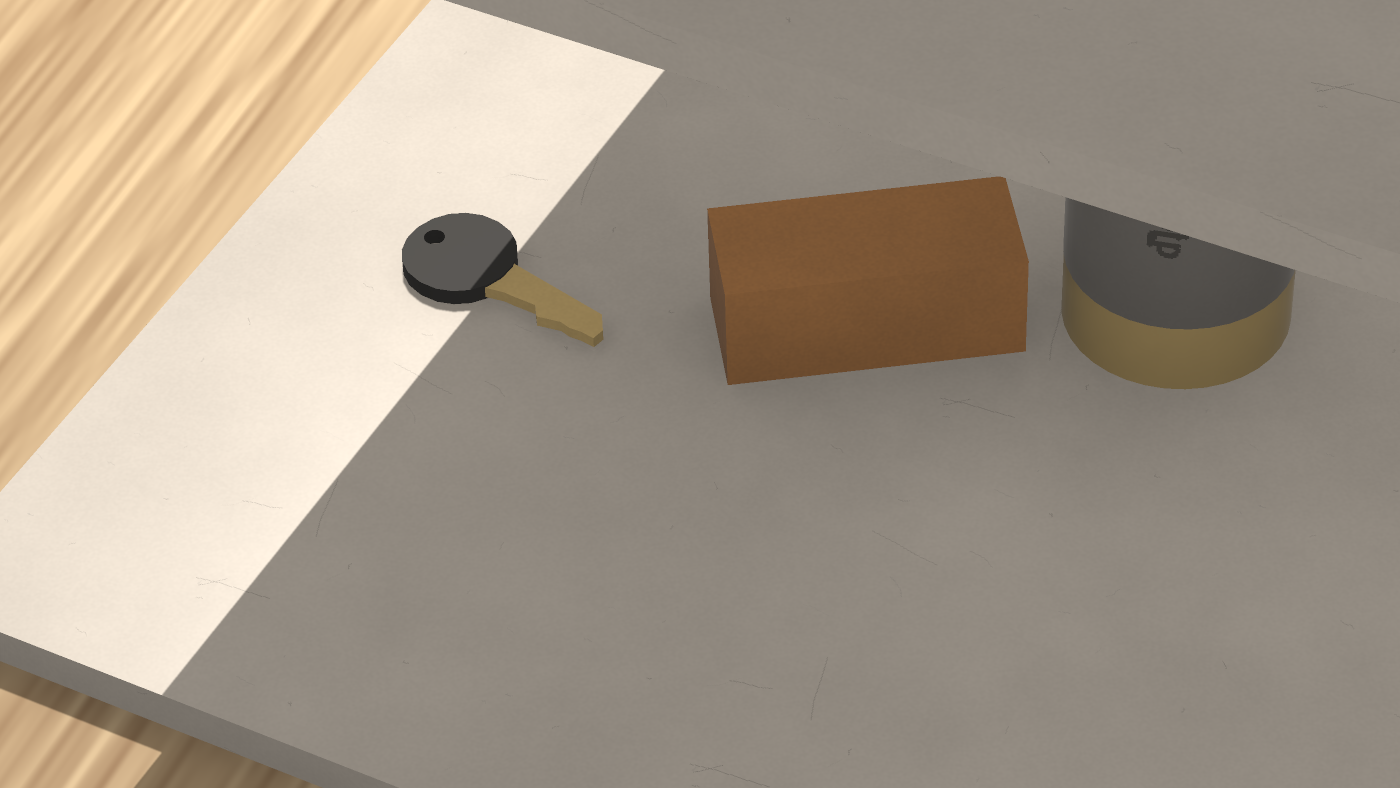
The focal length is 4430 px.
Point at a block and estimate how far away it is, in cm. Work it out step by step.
Pixel: (867, 280)
Opposite edges: (710, 297), (1028, 262)
Apparent size = √((1028 - 710)² + (297 - 262)²) = 320 px
Real size ≈ 5.8 cm
Depth = focal length × real size / apparent size = 4430 × 5.8 / 320 = 80.3 cm
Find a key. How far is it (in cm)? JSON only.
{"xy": [488, 271], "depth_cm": 82.5}
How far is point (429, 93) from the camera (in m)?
0.867
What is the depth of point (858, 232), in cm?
80.1
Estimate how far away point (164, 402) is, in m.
0.807
